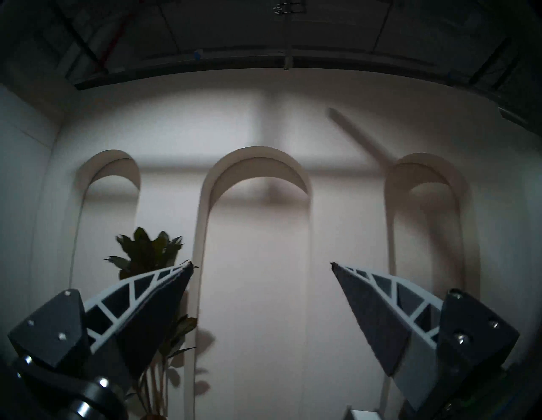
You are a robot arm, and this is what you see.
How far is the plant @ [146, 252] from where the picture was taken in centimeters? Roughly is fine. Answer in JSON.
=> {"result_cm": 107}
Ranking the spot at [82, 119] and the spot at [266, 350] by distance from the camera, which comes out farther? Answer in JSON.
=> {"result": "spot at [82, 119]"}
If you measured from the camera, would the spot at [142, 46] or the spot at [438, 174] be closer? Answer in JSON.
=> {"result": "spot at [438, 174]"}
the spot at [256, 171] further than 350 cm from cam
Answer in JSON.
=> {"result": false}
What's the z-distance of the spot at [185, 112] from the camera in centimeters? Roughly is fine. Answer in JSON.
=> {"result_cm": 165}
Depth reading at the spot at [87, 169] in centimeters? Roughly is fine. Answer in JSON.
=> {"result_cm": 167}
